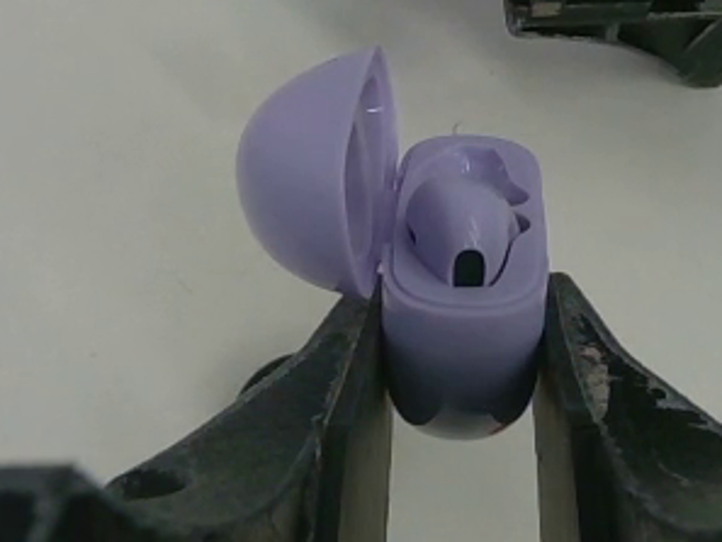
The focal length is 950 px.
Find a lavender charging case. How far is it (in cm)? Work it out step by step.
Pixel: (441, 227)
Opposite edges: (297, 78), (534, 368)
Size in the image = √((534 - 297)² + (368 - 78)²) = 375 px
Actual size ≈ 4.6 cm
Distance = focal length · actual size / size in the image = 950 · 4.6 / 375 = 11.7 cm
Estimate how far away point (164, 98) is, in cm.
39.0
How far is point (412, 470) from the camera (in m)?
0.316
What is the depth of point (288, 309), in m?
0.344
